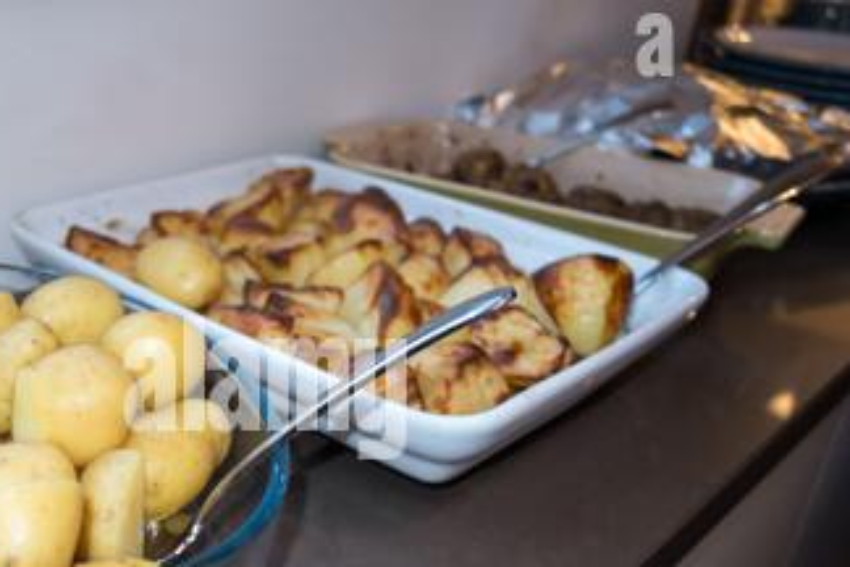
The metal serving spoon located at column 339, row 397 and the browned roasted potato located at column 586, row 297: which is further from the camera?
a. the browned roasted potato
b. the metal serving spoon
a
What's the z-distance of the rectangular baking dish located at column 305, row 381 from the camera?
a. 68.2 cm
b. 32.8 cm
a
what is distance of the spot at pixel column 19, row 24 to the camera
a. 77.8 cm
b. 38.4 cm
a
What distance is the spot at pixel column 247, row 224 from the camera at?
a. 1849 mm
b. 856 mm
b
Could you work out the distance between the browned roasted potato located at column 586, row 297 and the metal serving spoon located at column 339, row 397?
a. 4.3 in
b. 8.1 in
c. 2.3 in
b
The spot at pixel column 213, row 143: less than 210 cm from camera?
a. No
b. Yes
b
